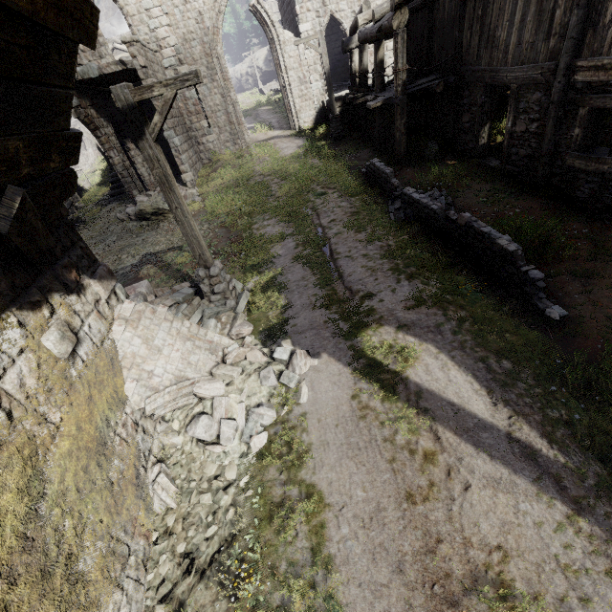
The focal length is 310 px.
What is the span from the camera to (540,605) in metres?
2.85

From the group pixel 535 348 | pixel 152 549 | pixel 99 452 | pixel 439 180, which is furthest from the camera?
pixel 439 180

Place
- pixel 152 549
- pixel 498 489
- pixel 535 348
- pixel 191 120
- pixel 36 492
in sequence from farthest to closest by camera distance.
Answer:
pixel 191 120, pixel 535 348, pixel 152 549, pixel 498 489, pixel 36 492

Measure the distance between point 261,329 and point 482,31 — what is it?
11211 millimetres

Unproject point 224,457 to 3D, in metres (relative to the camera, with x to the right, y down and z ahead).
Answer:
(-1.29, 2.39, 4.82)

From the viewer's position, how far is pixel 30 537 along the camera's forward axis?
268 cm

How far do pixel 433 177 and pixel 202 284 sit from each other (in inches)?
325

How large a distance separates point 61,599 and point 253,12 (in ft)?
81.3

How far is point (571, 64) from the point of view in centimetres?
686

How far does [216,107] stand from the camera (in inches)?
774

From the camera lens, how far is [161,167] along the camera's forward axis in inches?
233

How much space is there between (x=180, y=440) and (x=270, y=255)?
5.45 meters

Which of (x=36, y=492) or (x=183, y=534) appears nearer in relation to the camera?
(x=36, y=492)

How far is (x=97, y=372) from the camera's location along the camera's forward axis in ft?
14.0

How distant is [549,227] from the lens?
7.18m

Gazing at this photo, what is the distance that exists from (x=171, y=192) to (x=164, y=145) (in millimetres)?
17294

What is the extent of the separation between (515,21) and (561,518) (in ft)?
37.1

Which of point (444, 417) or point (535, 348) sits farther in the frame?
point (535, 348)

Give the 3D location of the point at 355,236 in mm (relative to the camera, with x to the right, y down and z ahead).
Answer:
(1423, -2004, 8844)

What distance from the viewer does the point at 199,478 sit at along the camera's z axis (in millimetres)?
4691

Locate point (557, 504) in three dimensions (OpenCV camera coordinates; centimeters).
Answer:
(275, 217, 334)

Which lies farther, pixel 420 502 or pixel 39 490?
pixel 420 502

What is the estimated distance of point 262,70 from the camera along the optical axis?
47.5 metres
